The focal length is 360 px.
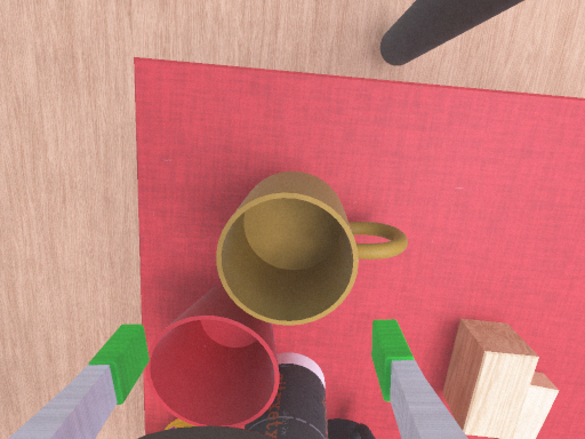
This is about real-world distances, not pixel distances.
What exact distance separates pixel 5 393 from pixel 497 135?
1.634 m

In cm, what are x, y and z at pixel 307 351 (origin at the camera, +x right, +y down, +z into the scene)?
(1.4, 11.8, 32.6)

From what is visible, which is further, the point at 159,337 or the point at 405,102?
the point at 405,102

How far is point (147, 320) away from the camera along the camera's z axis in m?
0.324

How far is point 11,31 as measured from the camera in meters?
0.924

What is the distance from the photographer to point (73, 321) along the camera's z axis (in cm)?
115.3

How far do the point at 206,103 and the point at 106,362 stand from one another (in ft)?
0.652

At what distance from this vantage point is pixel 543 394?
0.300 metres

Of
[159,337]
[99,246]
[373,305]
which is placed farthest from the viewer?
[99,246]

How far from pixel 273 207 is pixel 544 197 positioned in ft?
0.682

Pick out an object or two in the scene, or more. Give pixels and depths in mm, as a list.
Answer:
- cup [215, 364]: 304 mm
- mug [296, 249]: 295 mm
- block [488, 377]: 270 mm

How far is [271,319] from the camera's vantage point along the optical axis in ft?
0.741

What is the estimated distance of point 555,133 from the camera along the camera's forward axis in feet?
0.871

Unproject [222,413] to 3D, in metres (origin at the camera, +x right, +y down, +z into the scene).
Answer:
(-0.052, 0.142, 0.267)

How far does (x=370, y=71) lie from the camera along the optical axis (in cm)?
91.3

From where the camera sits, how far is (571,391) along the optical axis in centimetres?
32.5

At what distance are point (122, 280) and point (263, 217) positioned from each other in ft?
3.187

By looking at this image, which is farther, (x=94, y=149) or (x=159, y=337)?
(x=94, y=149)
